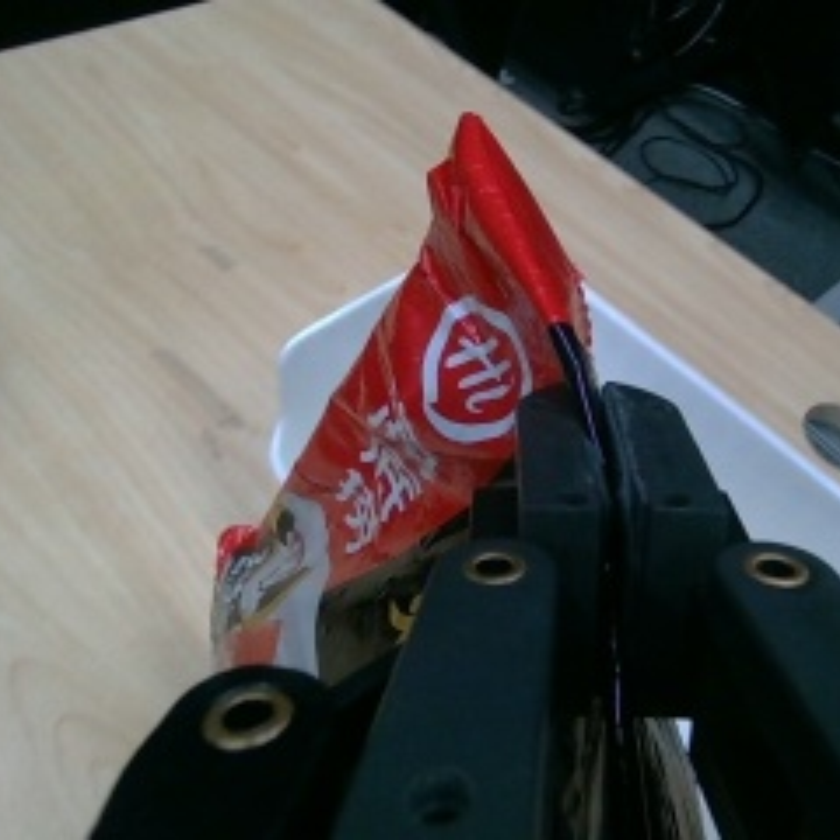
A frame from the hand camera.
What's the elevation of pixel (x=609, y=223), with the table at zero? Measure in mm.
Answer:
~0 mm
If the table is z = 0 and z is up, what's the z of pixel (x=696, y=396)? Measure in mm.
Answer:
~88 mm
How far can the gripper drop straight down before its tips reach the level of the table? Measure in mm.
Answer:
~223 mm
